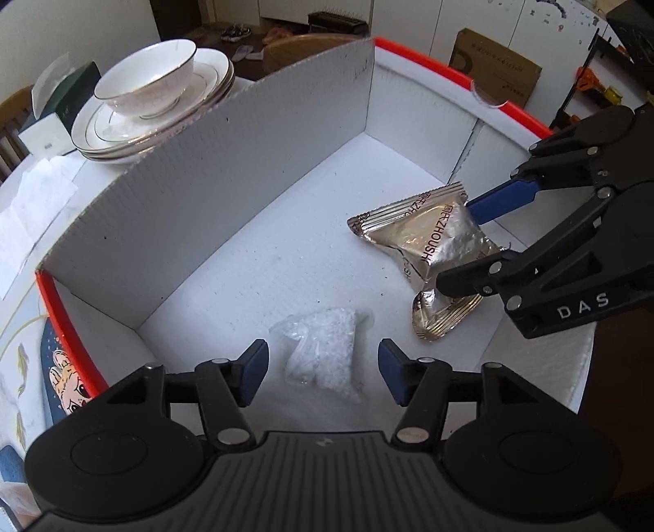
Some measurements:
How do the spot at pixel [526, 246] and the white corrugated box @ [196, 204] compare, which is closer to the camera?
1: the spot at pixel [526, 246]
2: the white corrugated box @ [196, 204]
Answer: 2
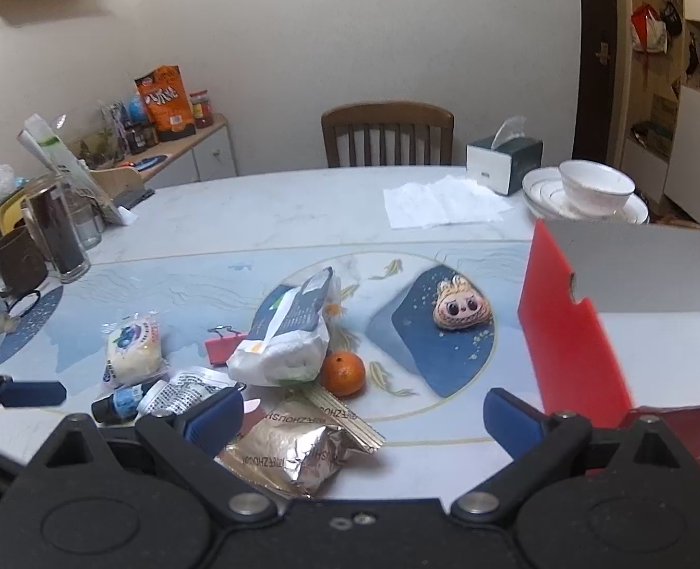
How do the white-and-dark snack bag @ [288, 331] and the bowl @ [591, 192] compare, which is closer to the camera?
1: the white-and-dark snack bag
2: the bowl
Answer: 1
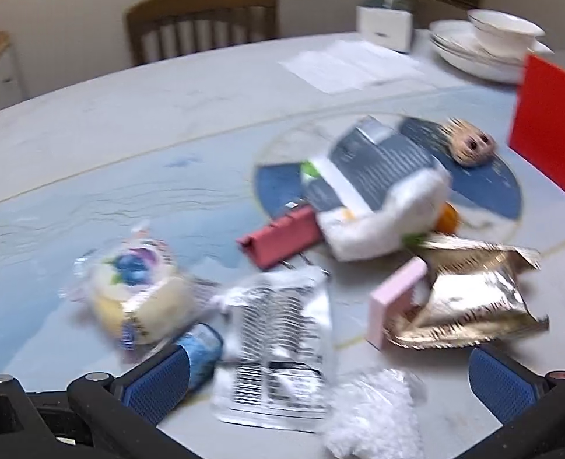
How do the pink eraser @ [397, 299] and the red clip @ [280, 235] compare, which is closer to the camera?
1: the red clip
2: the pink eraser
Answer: 2
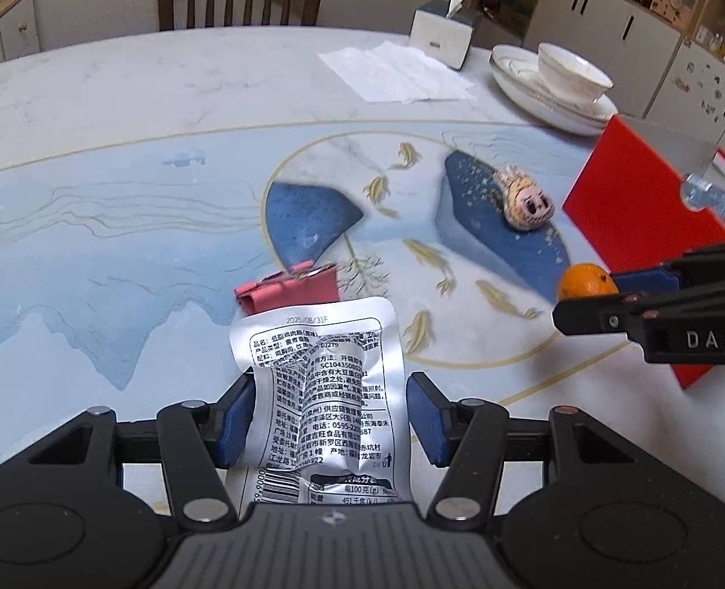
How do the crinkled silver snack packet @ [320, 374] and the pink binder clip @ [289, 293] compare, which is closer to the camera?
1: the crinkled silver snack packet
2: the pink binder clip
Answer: 1
